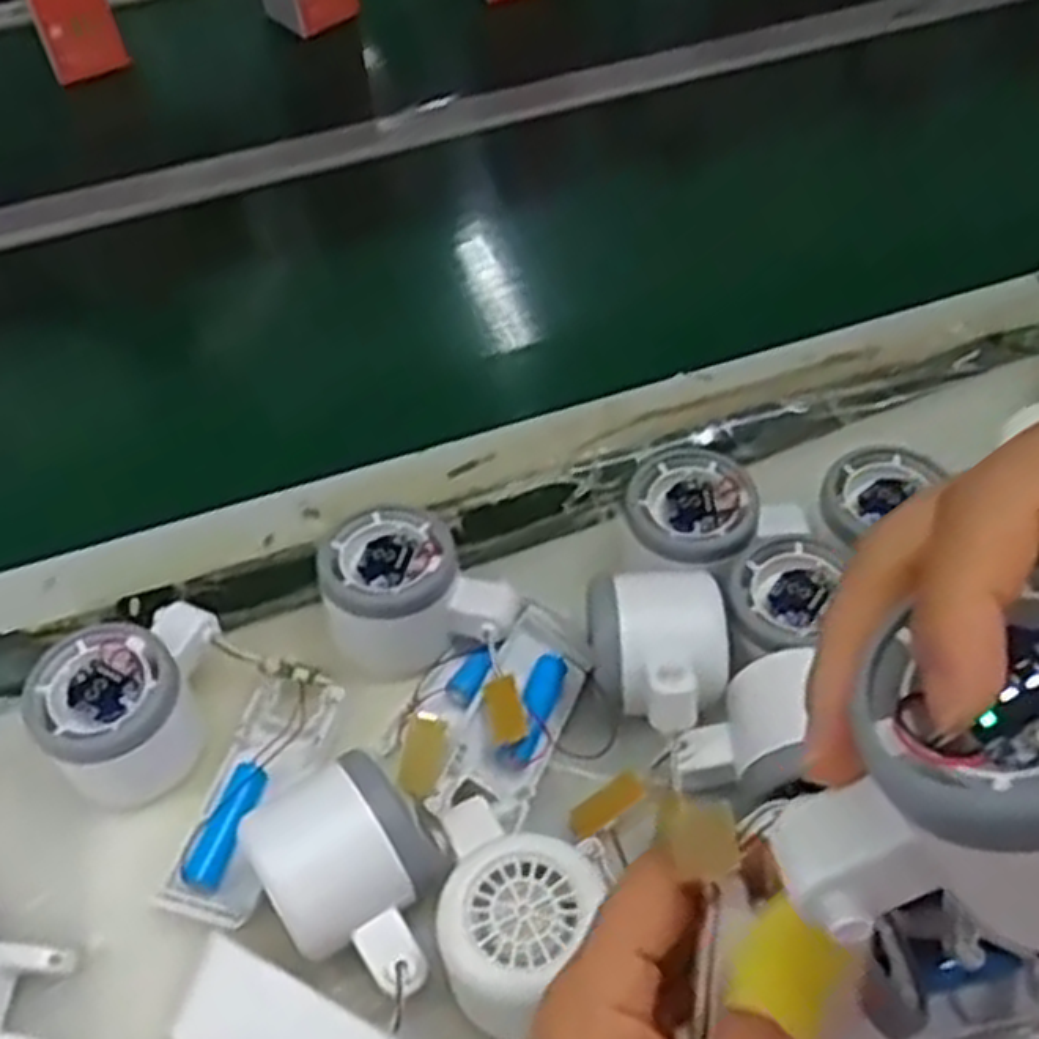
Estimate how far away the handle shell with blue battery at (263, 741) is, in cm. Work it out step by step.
Opposite edges: (309, 684), (198, 920)
Actual span ≈ 10.5 cm
Span in pixels = √((309 − 198)² + (920 − 684)²) = 261 px
Focal length ≈ 1110 px
Distance = focal length × actual span / span in pixels = 1110 × 10.5 / 261 = 44.7 cm
